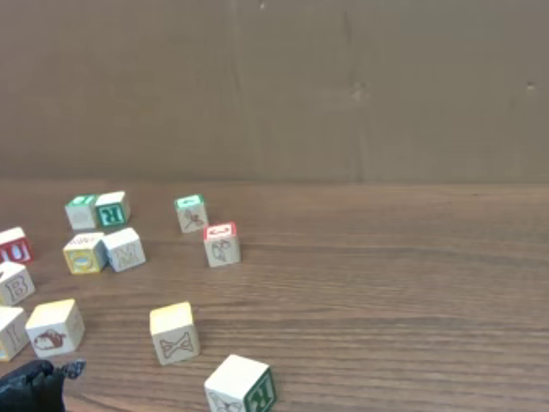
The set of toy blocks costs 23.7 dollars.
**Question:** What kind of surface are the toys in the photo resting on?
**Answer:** They are resting on a brown surface with a wood-grain look.

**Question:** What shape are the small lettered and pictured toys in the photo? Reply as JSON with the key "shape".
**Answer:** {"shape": "cube"}

**Question:** For this image, determine the depth of the green-lettered cube located at (240, 393). [centimeters] Answer in JSON.
**Answer:** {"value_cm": 32.1}

**Question:** What is the distance between the camera and point (517, 56)? [centimeters] Answer in JSON.
**Answer:** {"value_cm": 51.7}

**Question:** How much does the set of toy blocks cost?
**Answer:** The set of toy blocks costs 23.7 dollars.

**Question:** Identify the one closer to the camera: point (399, 350) or point (522, 383). Answer in JSON.
**Answer:** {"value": "point (522, 383)"}

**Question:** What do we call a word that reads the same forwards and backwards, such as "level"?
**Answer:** A word that reads the same both ways is called a palindrome.

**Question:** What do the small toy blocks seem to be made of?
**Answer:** Painted wood

